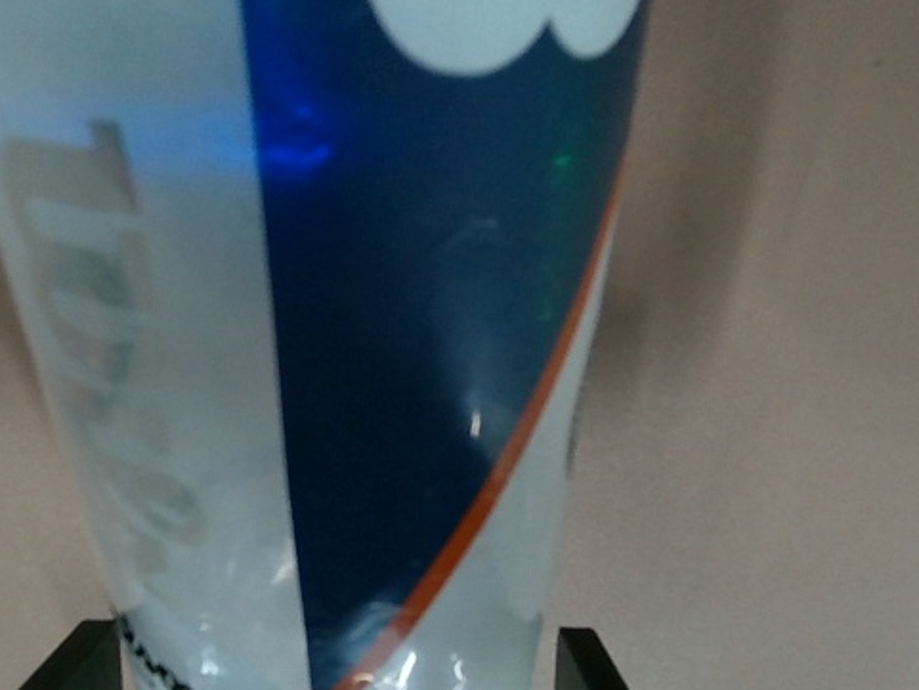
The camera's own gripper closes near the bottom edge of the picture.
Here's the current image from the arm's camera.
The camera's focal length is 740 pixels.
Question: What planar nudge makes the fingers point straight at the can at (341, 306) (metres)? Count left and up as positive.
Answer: [-0.007, +0.078]

